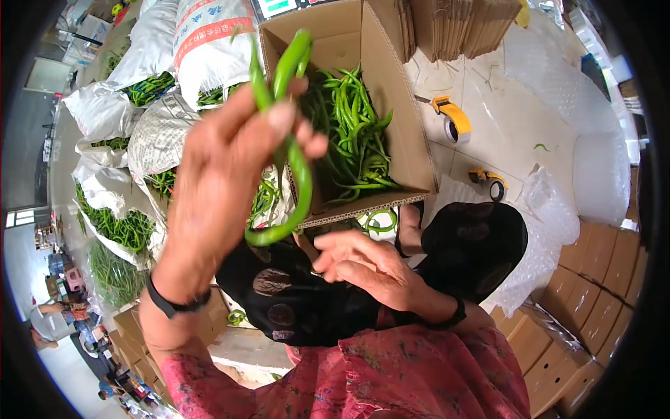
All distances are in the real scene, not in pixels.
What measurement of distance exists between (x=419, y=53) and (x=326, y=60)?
0.429 m

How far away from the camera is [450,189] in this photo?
592 mm

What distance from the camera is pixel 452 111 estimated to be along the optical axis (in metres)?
0.542

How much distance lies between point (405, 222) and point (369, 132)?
299 mm

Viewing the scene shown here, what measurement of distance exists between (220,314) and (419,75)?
1232 mm

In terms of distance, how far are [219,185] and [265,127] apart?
0.145ft

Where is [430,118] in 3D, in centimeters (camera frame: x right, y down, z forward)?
(34.9, -26.8, 63.2)

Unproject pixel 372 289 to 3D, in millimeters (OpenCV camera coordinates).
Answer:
(45, 91, 198)

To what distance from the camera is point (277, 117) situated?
12.2 centimetres

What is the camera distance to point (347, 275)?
200mm

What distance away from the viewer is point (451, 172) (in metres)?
0.617

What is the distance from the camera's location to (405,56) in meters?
0.575

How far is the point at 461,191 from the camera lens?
0.579 metres

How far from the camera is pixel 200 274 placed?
5.40 inches

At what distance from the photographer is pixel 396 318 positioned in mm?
315

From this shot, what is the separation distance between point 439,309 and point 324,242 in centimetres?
17.3

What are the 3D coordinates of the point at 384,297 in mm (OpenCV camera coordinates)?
(58, 101, 196)
